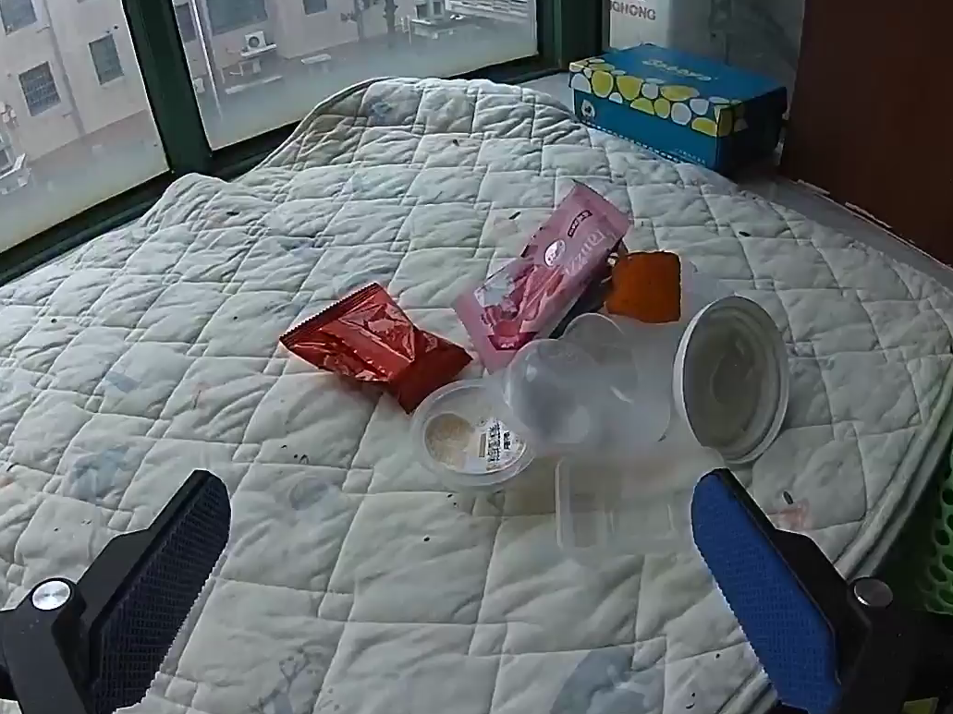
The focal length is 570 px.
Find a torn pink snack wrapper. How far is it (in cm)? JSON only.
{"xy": [520, 302], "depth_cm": 37.6}
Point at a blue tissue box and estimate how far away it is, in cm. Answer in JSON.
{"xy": [715, 114], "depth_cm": 50.1}
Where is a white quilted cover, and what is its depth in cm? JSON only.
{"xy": [392, 690], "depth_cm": 21.9}
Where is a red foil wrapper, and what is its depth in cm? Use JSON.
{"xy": [366, 340], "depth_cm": 36.7}
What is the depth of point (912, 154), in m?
0.401
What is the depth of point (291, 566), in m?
0.273
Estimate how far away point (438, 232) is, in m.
0.505
